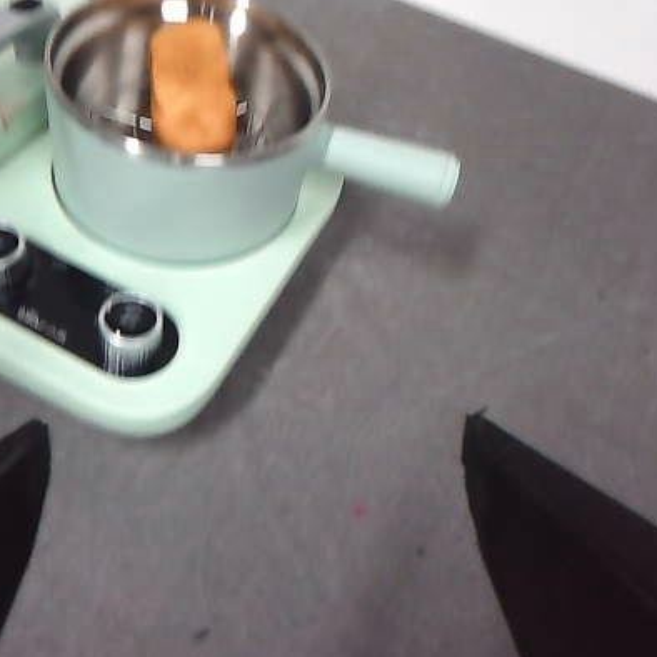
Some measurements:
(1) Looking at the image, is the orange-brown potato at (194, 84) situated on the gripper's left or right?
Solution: Confirmed: left.
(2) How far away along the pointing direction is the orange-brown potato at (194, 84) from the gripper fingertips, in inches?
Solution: Estimated 12.3 inches.
